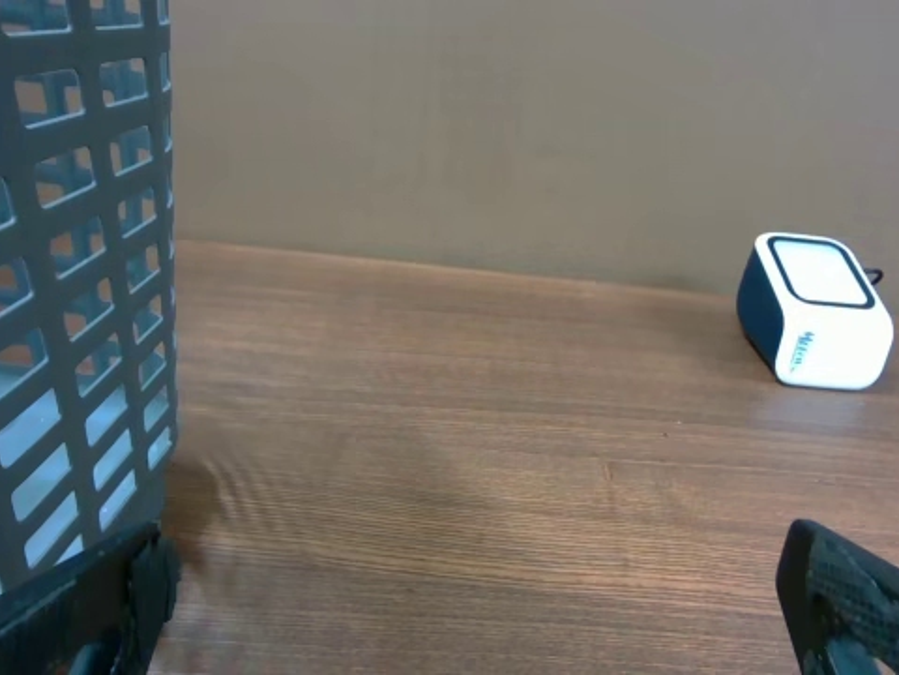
The axial distance from the jaws to the basket at <73, 387> is 103 millimetres.
Horizontally, the basket at <73, 387> is offset from the gripper to the left.
